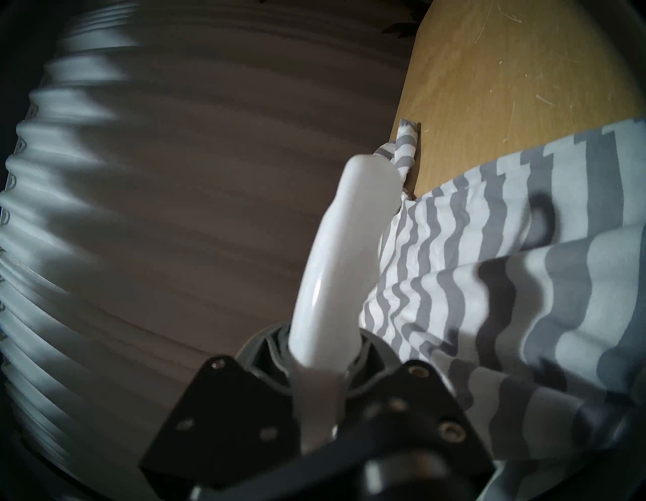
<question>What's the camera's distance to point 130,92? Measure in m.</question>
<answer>0.947</answer>
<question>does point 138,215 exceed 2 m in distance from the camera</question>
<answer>No.</answer>
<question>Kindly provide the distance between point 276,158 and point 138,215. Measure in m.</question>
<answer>0.653</answer>
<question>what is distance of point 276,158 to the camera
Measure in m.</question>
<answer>0.980</answer>
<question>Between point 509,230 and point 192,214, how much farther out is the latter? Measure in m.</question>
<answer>0.895</answer>
